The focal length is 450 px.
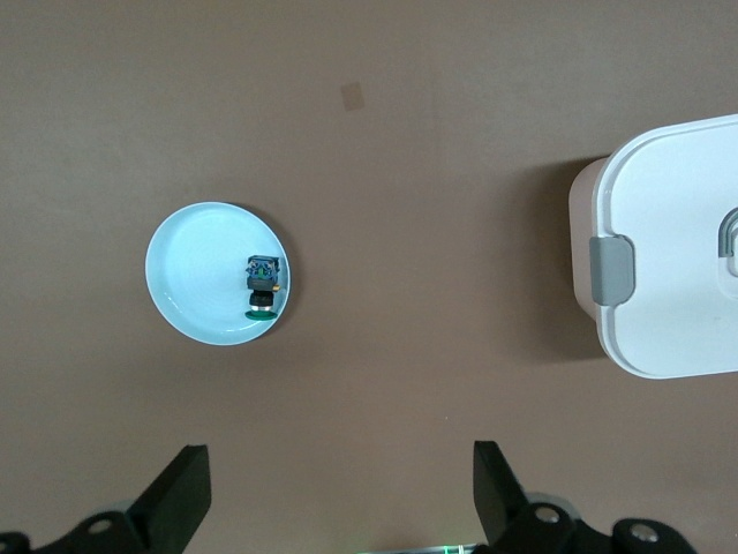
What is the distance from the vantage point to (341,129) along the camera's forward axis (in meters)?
0.54

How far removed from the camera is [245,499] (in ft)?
2.14

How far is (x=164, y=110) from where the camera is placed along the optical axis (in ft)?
1.76

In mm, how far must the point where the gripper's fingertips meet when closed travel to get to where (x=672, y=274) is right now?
379

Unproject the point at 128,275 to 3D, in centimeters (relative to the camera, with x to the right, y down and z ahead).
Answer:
(-32.1, -0.9, 58.5)

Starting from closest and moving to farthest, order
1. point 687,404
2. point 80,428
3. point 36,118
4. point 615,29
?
point 615,29
point 36,118
point 687,404
point 80,428

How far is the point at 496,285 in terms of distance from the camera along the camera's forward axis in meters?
0.57

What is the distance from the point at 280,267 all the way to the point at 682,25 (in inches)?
21.22

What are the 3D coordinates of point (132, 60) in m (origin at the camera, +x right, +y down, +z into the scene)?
(-0.287, -0.264, 0.527)

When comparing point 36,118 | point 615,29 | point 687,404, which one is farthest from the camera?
point 687,404

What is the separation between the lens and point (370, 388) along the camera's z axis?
0.61m

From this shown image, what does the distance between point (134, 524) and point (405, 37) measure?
0.54 meters

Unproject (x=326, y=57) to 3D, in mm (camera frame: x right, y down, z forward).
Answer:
(-53, -262, 518)

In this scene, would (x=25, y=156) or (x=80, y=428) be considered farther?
(x=80, y=428)

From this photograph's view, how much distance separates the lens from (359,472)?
63.5 centimetres

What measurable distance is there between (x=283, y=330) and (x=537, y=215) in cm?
35.6

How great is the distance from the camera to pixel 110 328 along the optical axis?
602 mm

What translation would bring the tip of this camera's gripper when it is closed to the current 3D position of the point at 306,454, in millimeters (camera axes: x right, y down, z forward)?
(-84, 182, 467)

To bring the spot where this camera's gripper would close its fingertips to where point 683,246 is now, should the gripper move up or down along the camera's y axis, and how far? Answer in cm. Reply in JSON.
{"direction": "up", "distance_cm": 9.4}

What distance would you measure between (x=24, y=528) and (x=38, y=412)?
19.9 cm

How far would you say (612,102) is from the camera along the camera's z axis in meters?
0.52

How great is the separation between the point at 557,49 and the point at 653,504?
623mm

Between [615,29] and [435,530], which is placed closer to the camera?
[615,29]

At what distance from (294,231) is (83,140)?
284mm

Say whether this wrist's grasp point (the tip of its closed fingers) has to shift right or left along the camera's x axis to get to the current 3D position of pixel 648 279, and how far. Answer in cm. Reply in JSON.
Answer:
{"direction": "right", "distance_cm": 26.3}

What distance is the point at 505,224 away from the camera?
552 mm

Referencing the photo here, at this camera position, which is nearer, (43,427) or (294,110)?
(294,110)
